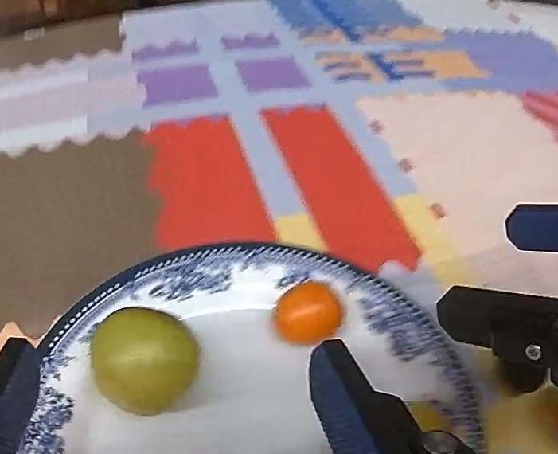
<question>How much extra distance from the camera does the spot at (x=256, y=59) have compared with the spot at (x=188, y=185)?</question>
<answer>Approximately 13.5 cm</answer>
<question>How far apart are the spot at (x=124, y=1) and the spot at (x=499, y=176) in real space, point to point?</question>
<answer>Approximately 110.6 cm</answer>
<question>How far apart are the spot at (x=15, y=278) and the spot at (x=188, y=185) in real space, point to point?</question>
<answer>Approximately 12.9 cm</answer>
